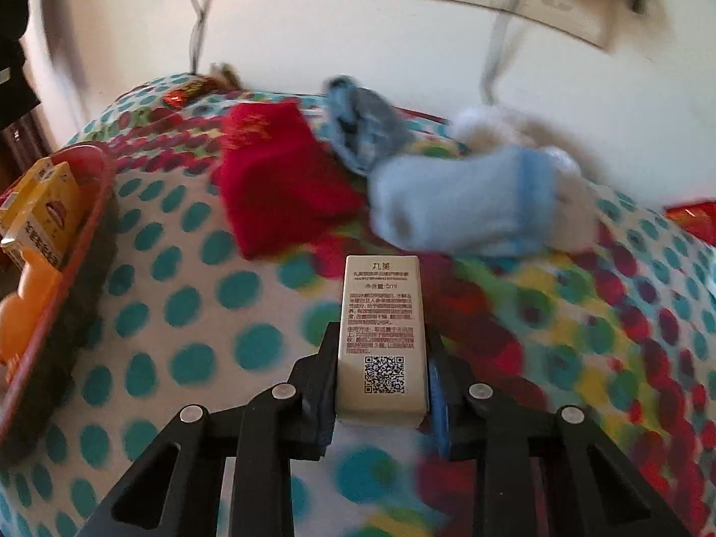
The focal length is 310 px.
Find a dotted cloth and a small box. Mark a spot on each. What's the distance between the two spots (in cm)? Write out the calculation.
Dotted cloth: pixel (611, 315), depth: about 14.3 cm
Small box: pixel (382, 340), depth: about 9.8 cm
Difference in the image plane: about 13.4 cm
Depth difference = 14.3 - 9.8 = 4.5 cm
Distance = sqrt(difference in the image plane^2 + depth difference^2) = sqrt(13.4^2 + 4.5^2) = 14.1 cm
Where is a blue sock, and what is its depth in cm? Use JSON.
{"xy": [464, 203], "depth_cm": 13.6}
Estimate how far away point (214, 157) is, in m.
0.218
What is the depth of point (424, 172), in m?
0.145
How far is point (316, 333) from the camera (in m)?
0.133
